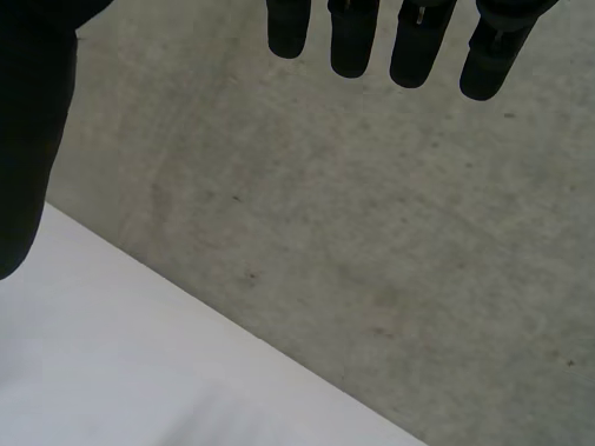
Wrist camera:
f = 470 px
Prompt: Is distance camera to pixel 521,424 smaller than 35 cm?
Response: No

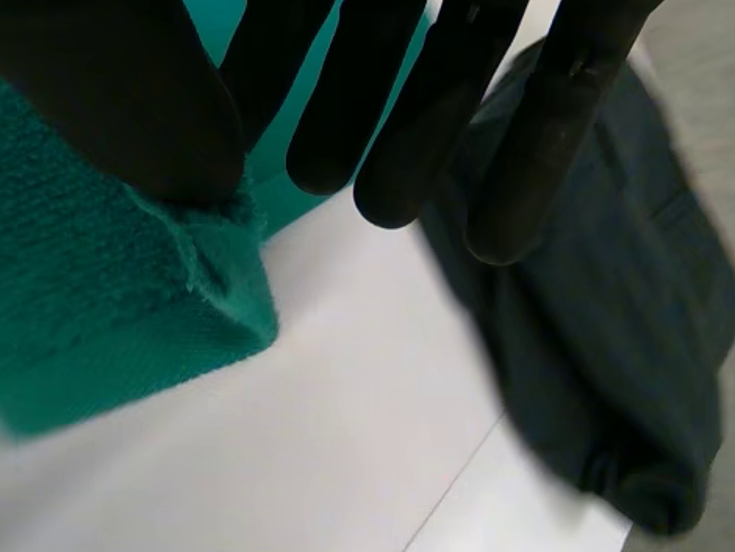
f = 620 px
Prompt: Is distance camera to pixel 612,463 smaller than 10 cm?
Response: No

